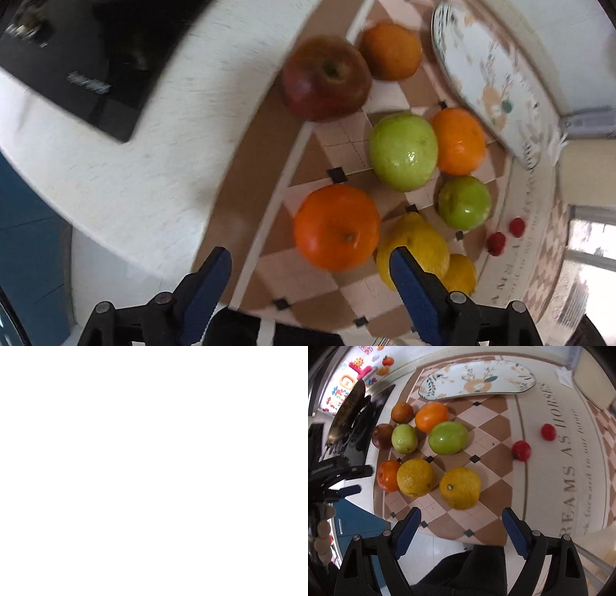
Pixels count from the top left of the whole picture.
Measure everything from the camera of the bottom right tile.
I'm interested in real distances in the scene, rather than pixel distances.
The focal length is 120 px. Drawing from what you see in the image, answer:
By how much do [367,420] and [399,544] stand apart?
488mm

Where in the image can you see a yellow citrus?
(460, 487)

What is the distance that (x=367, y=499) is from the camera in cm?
26.0

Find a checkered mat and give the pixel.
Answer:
[487,465]

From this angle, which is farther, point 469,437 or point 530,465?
point 469,437

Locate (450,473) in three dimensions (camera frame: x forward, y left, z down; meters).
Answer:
(0.150, 0.013, -0.003)

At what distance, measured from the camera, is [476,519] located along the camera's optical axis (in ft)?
0.585

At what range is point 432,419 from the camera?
18.0 centimetres

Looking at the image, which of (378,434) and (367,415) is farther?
(367,415)

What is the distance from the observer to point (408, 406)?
0.219m

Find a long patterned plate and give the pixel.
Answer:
[477,378]

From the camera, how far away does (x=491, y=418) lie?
0.649ft

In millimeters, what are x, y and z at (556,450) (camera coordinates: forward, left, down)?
(157, -168, -45)

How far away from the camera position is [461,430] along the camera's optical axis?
6.56 inches

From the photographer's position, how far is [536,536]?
0.205 feet

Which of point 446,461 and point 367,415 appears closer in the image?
point 446,461

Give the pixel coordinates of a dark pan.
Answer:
(350,409)

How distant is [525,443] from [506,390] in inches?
5.37

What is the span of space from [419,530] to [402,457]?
160 millimetres

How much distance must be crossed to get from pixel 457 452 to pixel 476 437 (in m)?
0.043

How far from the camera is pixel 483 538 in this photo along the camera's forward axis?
0.559 ft
